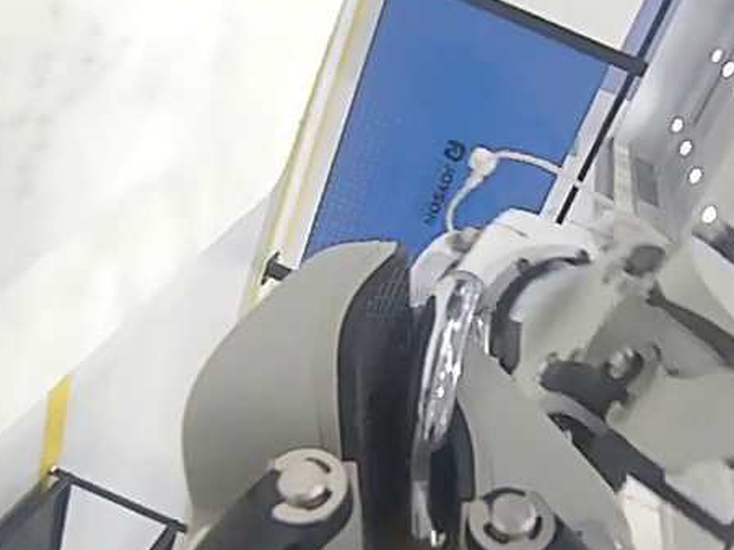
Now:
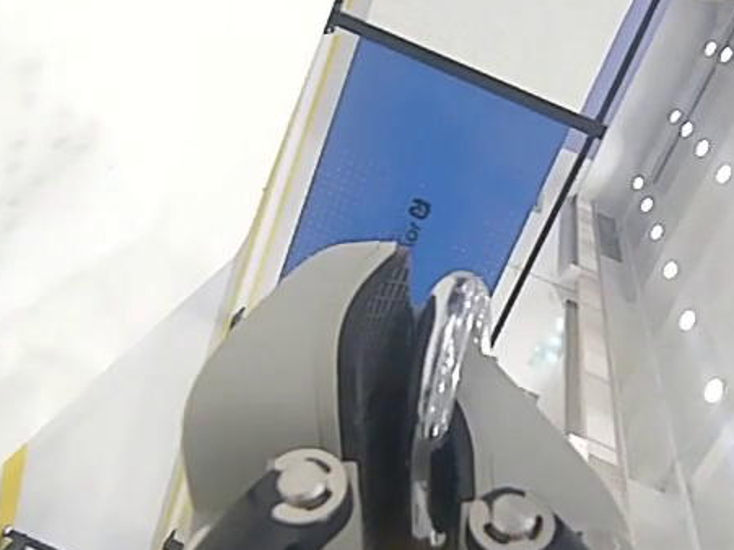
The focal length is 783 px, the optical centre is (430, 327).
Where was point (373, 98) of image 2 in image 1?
[407, 38]
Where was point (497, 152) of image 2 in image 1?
[534, 92]
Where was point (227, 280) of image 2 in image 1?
[262, 221]
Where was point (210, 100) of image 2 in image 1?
[245, 21]
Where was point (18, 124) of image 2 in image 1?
[47, 35]
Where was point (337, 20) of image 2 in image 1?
out of view
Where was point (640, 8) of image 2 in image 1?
out of view
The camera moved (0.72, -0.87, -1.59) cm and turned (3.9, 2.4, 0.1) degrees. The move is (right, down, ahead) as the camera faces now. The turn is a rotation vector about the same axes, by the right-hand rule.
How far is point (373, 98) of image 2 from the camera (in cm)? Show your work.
Same point in image 1: (407, 38)
Lens distortion: small
Without the rotation = (407, 38) rotated by (-3.9, -2.4, -0.1) degrees = (375, 97)
Shift in x = 375 - 373 = 2 px, too small to triangulate
Depth by eye ≈ 344.6 cm
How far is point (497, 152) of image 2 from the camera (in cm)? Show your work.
Same point in image 1: (534, 92)
Lens distortion: small
Without the rotation = (534, 92) rotated by (-3.9, -2.4, -0.1) degrees = (499, 150)
Shift in x = 499 - 497 = 2 px, too small to triangulate
Depth by eye ≈ 345.8 cm
